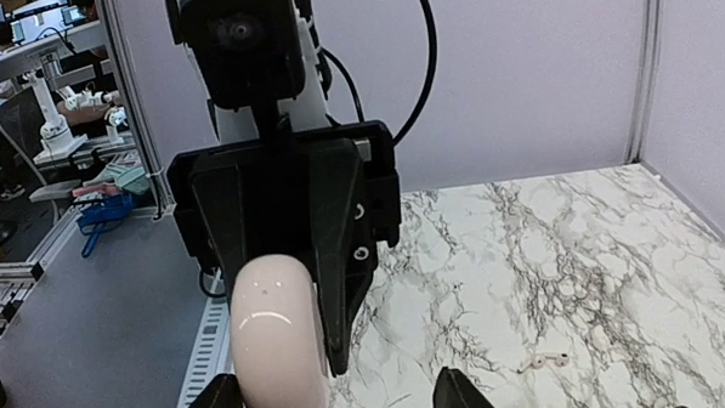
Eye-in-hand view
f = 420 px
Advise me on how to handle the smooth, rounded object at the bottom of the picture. Grip it gently but securely on opposite sides, since its smooth, rounded surface could slip.
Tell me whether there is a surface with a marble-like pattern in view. Yes, there is a white surface with grey marble-like veins.
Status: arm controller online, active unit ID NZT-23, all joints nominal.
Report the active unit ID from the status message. The active unit ID is NZT-23.
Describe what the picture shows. A black robotic gripper is at a smooth, pale pink rounded object beside a white marble-patterned surface, with pale partition walls behind and another white robot arm in the background at the left.
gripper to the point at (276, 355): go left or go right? I'd say left.
